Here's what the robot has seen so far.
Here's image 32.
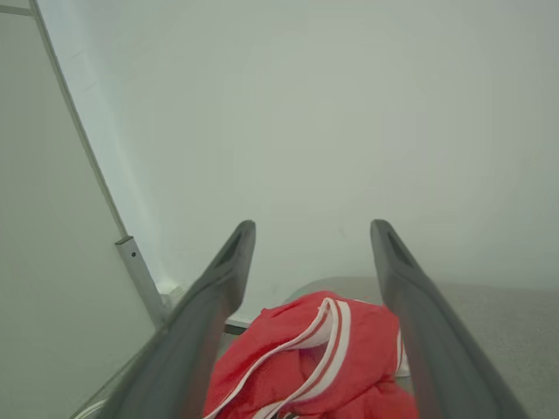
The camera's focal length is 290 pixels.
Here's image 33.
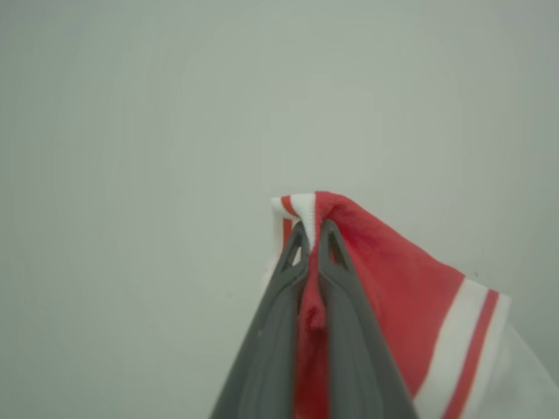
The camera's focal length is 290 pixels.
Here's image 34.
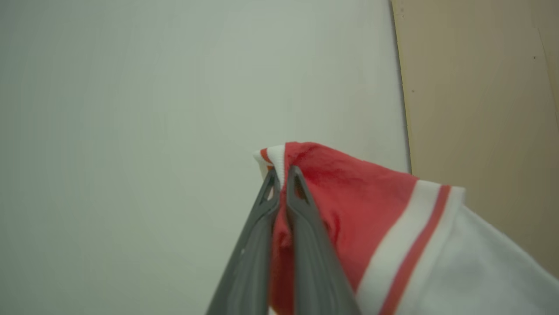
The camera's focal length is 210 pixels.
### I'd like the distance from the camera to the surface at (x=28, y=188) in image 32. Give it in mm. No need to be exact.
Roughly 618 mm.

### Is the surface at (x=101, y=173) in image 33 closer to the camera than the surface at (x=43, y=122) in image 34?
No.

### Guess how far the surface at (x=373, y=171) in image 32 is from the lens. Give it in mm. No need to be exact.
Roughly 528 mm.

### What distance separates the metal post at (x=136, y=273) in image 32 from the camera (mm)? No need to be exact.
Roughly 809 mm.

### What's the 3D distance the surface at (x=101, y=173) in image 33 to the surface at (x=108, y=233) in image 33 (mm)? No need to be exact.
Roughly 80 mm.

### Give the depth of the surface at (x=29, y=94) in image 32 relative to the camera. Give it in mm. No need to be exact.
Roughly 624 mm.

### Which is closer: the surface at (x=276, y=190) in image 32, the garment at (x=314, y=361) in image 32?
The garment at (x=314, y=361) in image 32.

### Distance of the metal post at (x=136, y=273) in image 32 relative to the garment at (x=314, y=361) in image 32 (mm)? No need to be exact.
Roughly 729 mm.

